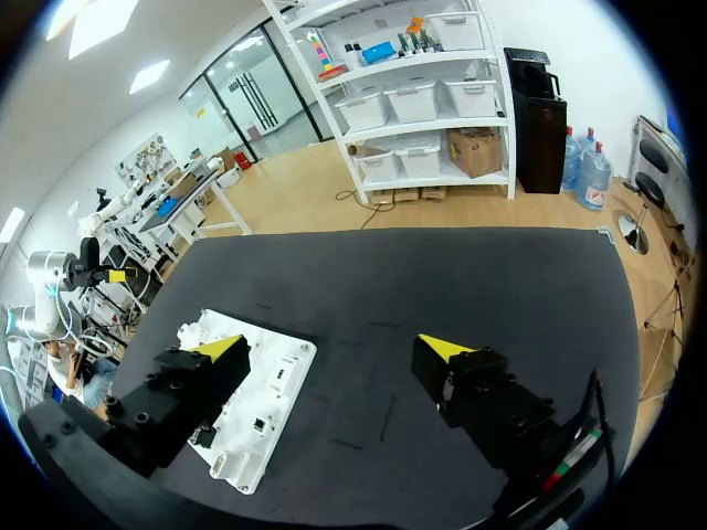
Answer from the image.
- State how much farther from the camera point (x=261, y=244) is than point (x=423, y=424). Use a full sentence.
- The difference in camera distance, point (x=261, y=244) minus point (x=423, y=424), is 35 cm.
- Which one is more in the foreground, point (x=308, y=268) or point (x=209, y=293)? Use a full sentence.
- Of point (x=308, y=268) and point (x=209, y=293), the one in front from the camera's view is point (x=308, y=268).
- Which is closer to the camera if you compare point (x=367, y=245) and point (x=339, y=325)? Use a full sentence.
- Of point (x=367, y=245) and point (x=339, y=325), the one in front from the camera's view is point (x=339, y=325).
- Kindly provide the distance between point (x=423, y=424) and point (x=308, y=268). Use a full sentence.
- Point (x=308, y=268) lies at a distance from point (x=423, y=424) of about 31 cm.
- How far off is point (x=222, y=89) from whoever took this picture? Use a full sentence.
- In this image, the depth of point (x=222, y=89) is roughly 258 cm.
